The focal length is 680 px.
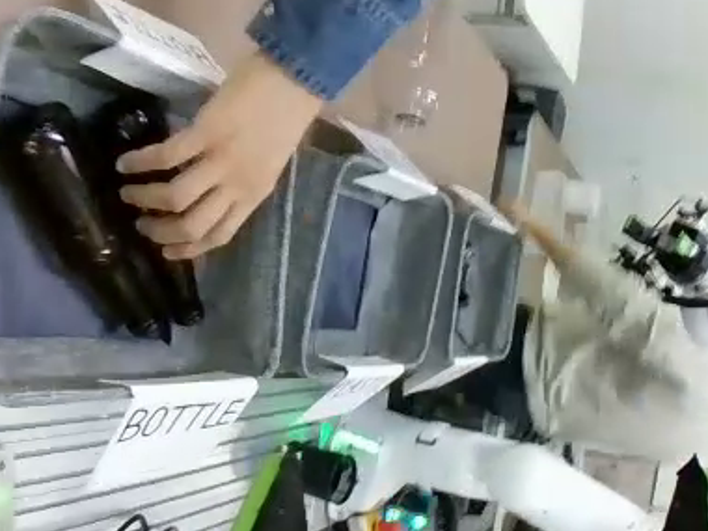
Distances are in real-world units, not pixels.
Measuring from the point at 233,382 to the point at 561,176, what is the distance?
197.7 centimetres

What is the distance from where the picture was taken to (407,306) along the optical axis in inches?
34.52

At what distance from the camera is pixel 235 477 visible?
911 mm

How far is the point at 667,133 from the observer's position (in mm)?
3395

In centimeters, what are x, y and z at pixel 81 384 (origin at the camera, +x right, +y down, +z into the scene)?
(-18.0, 7.5, 41.5)

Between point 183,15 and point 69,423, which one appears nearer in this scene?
point 183,15

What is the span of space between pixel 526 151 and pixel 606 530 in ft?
4.604

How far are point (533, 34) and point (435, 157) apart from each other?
733 mm

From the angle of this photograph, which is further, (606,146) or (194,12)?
(606,146)

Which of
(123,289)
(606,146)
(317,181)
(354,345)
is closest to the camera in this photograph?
(123,289)

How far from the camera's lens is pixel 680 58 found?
3.258 metres

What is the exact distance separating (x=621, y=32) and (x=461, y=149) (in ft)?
8.900

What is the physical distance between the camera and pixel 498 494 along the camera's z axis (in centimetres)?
96.0

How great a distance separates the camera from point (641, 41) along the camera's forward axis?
3.272m

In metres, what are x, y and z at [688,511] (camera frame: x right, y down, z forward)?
(0.069, 0.051, 0.122)

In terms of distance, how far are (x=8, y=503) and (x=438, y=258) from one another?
58.4cm

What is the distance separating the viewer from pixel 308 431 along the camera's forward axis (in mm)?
1061

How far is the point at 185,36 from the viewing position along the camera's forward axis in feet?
1.660

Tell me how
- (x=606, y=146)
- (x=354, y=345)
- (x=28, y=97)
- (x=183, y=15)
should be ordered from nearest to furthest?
(x=28, y=97)
(x=183, y=15)
(x=354, y=345)
(x=606, y=146)

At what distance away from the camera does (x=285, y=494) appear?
132mm

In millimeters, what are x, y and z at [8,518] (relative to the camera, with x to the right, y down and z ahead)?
(-342, 235, 565)

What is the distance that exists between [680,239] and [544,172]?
1.228 m

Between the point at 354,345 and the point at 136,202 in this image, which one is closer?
the point at 136,202
